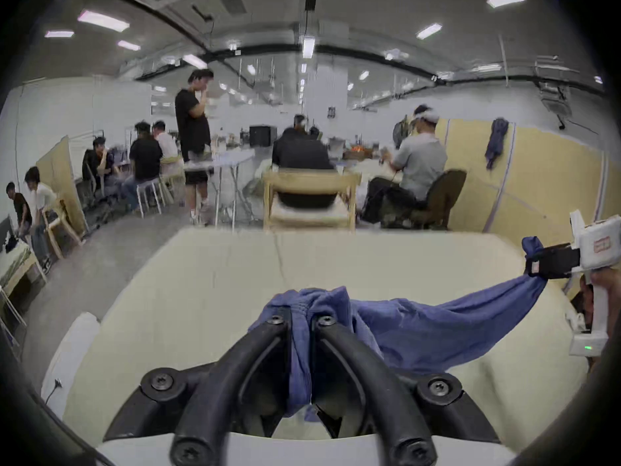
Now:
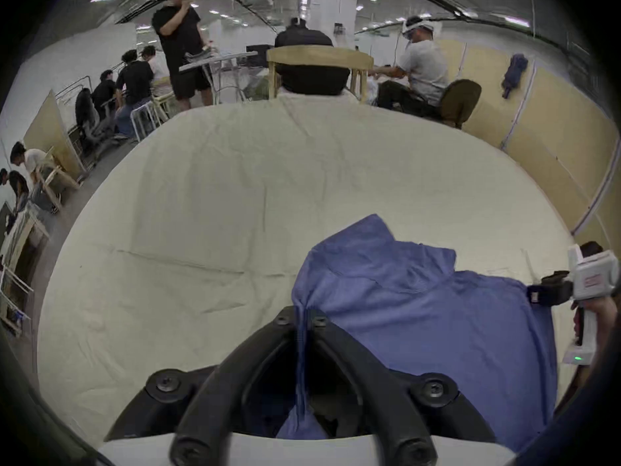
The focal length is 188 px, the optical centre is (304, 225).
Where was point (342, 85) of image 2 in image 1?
[332, 198]
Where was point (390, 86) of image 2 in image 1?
[380, 183]
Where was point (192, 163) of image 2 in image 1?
[195, 328]
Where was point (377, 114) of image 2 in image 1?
[364, 246]
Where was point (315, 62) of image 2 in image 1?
[306, 187]
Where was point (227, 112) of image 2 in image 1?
[223, 248]
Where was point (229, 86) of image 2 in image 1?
[228, 185]
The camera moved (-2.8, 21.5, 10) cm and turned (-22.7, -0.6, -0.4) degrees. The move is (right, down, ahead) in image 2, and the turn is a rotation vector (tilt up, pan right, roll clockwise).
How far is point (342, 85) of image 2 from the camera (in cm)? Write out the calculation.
Same point in image 1: (332, 198)
Lens distortion: too large to triangulate
Estimated depth: about 86.7 cm
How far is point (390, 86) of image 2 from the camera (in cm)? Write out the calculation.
Same point in image 1: (380, 183)
Lens distortion: too large to triangulate
Estimated depth: about 121.3 cm
